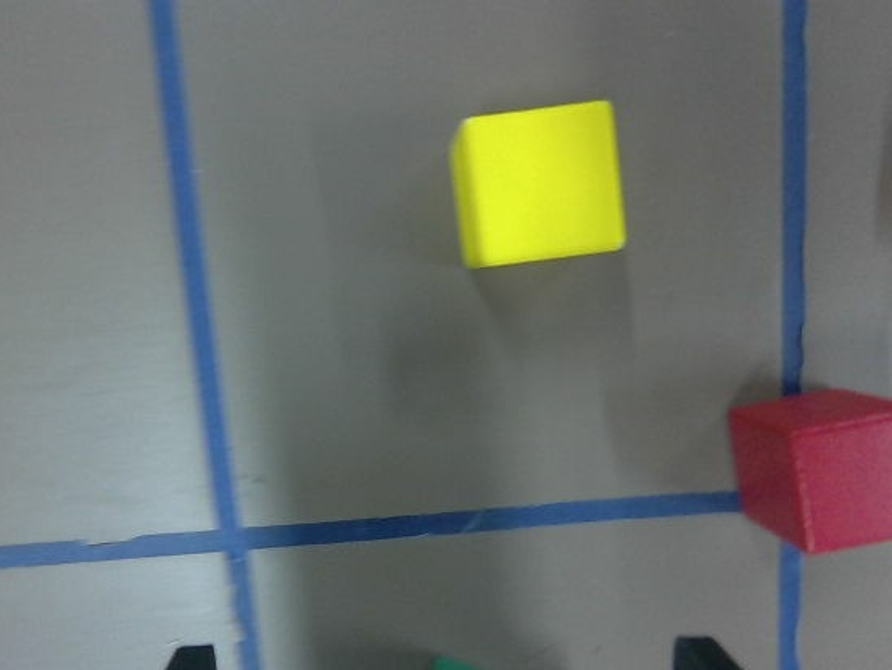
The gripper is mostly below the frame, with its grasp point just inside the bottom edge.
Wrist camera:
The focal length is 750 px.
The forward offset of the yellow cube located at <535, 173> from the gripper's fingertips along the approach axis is 10.4 centimetres.
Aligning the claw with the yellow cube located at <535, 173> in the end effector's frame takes 3.8 centimetres right and 11.9 centimetres up.
